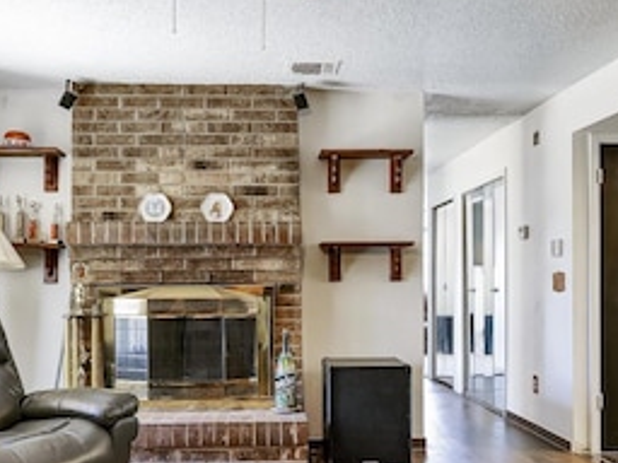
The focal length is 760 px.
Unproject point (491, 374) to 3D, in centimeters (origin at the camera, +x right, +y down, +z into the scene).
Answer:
(155, 123, 649)

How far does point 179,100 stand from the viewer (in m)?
4.88

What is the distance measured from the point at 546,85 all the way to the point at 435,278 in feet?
12.6

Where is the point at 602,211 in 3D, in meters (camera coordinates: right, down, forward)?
(1.85, -0.12, 4.87)

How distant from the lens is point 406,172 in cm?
513

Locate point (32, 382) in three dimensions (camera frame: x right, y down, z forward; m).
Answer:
(-1.80, 0.98, 4.82)

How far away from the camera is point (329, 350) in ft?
16.5

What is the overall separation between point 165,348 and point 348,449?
1.30 m

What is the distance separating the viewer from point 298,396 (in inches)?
181

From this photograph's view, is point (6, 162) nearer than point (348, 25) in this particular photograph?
No

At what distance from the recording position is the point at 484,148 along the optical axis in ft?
22.1

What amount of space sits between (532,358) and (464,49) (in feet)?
8.12

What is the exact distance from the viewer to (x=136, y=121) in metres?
4.85

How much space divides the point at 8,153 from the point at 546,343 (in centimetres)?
379

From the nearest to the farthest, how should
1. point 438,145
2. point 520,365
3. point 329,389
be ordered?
point 329,389
point 520,365
point 438,145

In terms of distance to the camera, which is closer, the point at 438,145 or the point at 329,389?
the point at 329,389

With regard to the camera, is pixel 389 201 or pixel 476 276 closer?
pixel 389 201

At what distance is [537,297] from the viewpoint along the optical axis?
5443 millimetres

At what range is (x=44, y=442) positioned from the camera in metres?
2.99

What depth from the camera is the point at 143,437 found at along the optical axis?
4324 mm

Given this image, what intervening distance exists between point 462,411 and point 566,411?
1.60 m

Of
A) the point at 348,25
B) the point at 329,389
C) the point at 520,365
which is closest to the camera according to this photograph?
the point at 348,25

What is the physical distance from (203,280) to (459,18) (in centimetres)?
223
